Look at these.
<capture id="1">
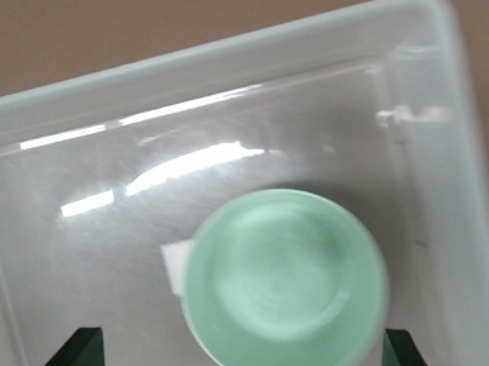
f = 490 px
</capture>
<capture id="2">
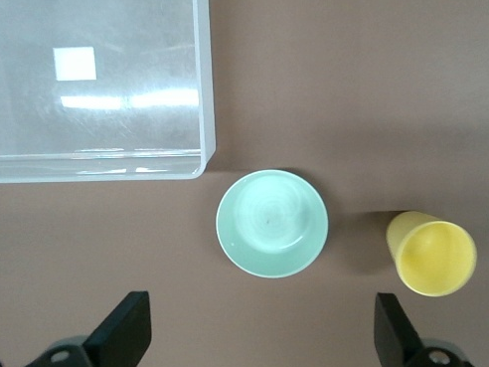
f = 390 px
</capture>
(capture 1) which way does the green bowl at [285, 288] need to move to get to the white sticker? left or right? left
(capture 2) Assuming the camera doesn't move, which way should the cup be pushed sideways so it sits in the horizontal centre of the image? left
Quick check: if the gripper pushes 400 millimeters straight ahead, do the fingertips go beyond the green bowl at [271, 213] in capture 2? yes
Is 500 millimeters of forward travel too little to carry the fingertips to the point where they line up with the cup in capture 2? no
